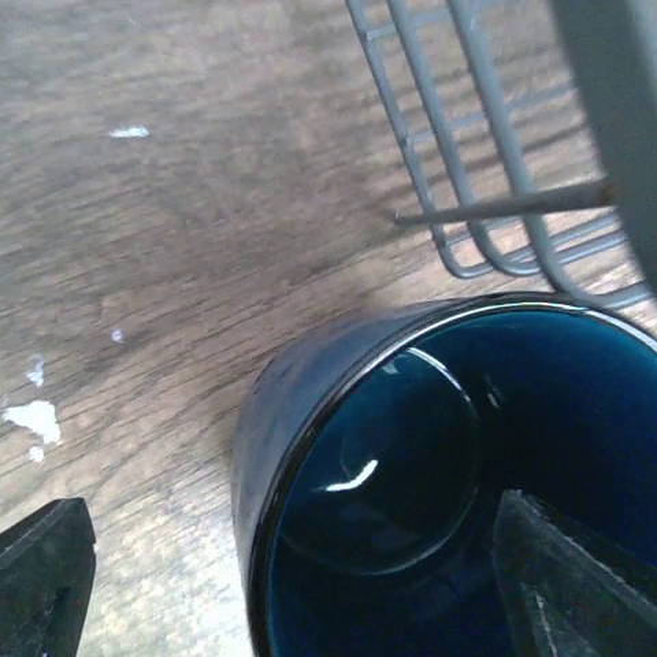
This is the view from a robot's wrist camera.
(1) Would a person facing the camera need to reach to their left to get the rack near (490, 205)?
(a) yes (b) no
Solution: a
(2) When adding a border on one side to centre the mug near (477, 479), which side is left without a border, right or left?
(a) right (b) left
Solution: b
